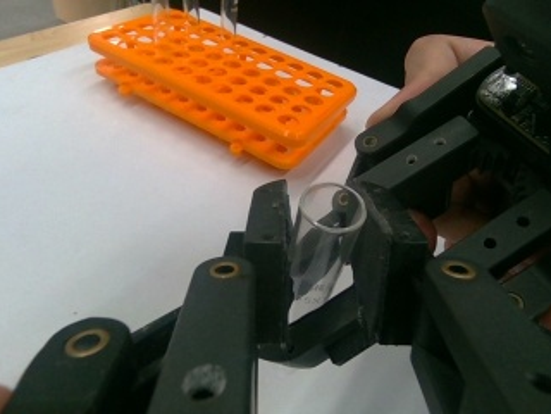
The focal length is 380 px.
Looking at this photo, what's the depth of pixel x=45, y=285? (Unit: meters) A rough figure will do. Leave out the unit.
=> 0.23
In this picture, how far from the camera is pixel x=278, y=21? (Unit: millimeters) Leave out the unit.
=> 1127
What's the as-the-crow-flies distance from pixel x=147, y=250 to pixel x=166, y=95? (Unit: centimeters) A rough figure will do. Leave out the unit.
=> 17
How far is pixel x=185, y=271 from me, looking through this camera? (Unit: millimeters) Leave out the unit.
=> 248
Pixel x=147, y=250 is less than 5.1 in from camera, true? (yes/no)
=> No
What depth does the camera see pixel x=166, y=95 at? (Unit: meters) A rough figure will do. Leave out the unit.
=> 0.36
